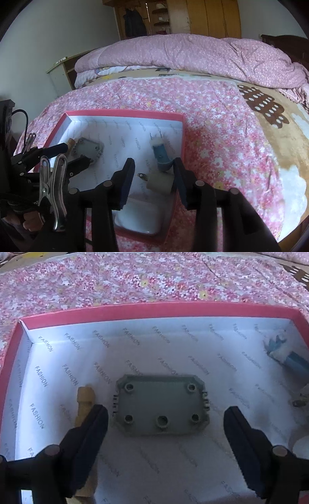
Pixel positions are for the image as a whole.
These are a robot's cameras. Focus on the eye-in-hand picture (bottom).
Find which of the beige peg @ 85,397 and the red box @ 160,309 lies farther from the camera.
The red box.
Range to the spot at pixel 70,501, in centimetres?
10.5 centimetres.
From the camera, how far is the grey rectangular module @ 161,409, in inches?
5.7 inches.
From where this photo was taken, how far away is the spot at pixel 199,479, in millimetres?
128 millimetres.
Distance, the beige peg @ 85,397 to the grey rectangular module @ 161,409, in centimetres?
5.4 centimetres.
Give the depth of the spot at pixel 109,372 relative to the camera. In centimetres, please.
16.3 centimetres.
